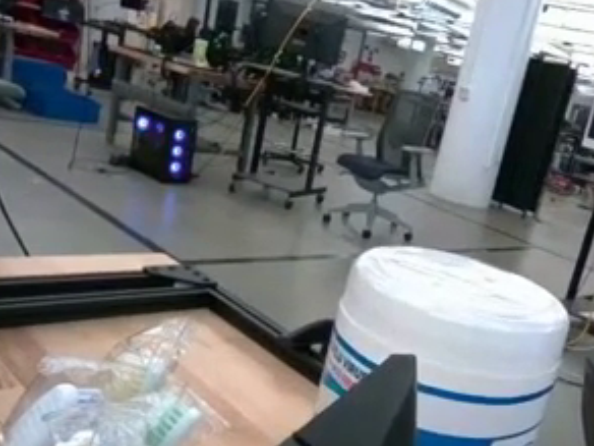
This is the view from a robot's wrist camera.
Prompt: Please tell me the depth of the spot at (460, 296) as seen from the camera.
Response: Approx. 0.9 ft

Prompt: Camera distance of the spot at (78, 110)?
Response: Approx. 20.2 ft

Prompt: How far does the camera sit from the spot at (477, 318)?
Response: Approx. 0.8 ft

